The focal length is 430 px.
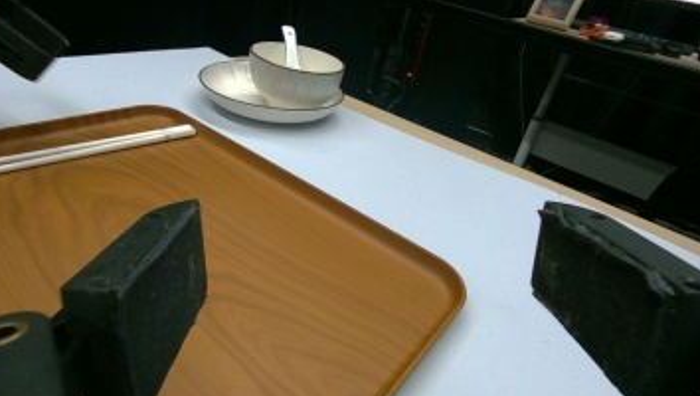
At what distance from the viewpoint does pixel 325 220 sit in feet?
1.14

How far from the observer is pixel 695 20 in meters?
1.56

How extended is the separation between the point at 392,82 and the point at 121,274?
2.07 metres

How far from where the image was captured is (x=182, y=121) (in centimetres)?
43.8

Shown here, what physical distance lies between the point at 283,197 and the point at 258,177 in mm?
37

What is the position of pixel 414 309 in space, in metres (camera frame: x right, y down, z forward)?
(0.042, 0.073, 0.281)

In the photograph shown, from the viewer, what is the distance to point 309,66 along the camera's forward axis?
559 millimetres

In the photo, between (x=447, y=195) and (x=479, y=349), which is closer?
(x=479, y=349)

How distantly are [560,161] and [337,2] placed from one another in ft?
3.93

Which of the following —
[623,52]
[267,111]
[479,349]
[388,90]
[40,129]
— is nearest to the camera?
[479,349]

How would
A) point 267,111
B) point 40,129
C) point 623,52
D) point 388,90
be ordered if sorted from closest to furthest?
1. point 40,129
2. point 267,111
3. point 623,52
4. point 388,90

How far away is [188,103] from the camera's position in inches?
19.65

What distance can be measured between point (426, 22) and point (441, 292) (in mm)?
1794

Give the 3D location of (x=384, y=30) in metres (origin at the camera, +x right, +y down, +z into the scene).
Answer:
(0.156, -0.764, 1.968)

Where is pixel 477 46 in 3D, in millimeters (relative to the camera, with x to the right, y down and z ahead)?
(532, -633, 1815)

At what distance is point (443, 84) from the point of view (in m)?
1.94

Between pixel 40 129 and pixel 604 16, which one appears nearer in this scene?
pixel 40 129

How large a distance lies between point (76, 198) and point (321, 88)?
278mm

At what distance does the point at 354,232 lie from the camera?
1.118ft

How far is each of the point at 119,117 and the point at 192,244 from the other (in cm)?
39.9

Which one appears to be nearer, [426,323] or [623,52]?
[426,323]

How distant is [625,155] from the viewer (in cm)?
151.9

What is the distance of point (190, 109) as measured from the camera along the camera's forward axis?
1.593 feet
